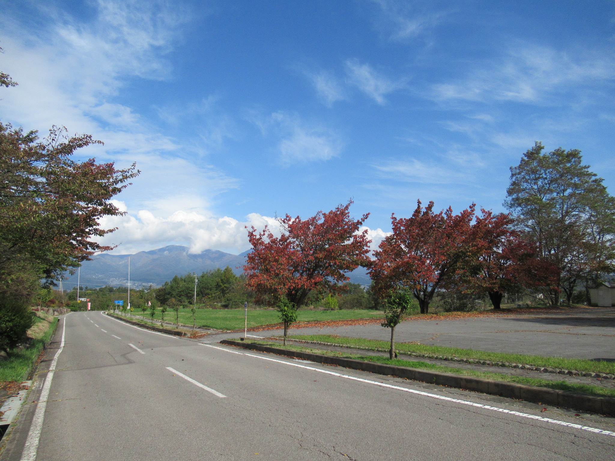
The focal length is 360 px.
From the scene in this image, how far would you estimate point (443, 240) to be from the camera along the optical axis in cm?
2703

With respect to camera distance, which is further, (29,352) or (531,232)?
(531,232)

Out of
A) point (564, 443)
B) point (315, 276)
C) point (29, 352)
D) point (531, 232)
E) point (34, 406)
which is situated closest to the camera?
point (564, 443)

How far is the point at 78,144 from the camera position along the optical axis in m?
10.6

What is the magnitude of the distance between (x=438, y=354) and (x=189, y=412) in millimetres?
6539

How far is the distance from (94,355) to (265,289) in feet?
34.8

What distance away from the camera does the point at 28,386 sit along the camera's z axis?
848 centimetres

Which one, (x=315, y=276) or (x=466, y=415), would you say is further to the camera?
(x=315, y=276)

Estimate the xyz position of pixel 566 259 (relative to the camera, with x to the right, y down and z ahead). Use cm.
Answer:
(2310, 256, 3231)

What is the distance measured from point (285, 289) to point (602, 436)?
18.5m

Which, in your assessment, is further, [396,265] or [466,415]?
[396,265]

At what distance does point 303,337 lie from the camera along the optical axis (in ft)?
51.6

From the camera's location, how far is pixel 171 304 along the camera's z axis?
37.6 m

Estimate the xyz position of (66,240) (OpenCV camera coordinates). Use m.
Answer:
(-6.49, 0.26, 9.77)

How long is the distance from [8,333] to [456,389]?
13178mm

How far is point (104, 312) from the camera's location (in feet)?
223

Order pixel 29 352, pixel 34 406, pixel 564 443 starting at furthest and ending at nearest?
pixel 29 352, pixel 34 406, pixel 564 443

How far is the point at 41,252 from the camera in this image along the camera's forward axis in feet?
30.1

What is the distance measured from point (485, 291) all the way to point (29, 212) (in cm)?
3139

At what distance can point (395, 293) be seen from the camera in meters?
9.07

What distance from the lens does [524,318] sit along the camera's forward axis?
69.4 feet

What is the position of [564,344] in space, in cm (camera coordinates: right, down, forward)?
(774, 344, 1091)

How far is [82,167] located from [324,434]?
31.4 ft
